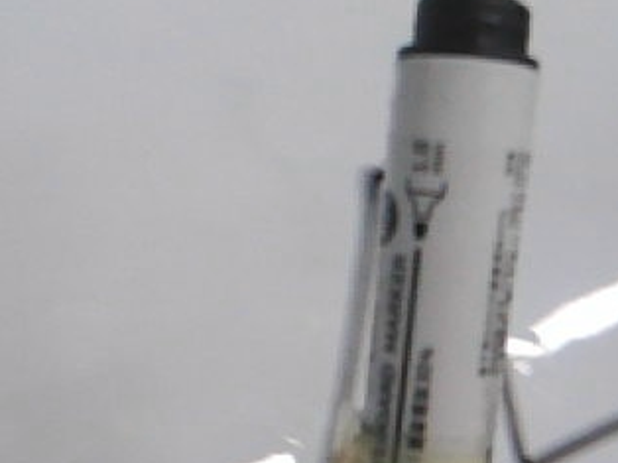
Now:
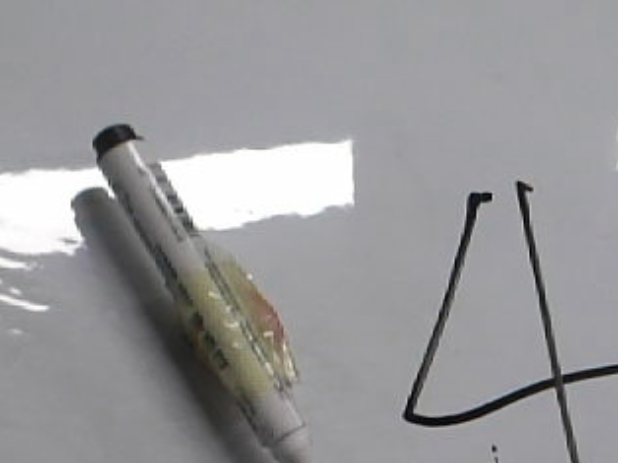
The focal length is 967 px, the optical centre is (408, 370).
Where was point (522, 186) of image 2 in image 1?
hidden
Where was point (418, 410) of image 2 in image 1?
out of view
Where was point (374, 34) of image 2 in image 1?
out of view
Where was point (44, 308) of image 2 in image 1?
out of view
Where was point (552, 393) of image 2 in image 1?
out of view
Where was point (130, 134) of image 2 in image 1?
out of view
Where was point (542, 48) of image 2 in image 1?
out of view
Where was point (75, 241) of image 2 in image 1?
out of view
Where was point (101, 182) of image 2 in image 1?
out of view
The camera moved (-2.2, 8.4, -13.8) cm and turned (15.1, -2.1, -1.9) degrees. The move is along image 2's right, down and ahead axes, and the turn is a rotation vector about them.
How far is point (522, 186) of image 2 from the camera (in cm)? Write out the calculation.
Match in image 1: hidden, so can't triangulate
Estimated depth ≈ 38.7 cm
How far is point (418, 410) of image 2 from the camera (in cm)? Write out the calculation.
Match in image 1: out of view, so can't triangulate
Estimated depth ≈ 33.4 cm
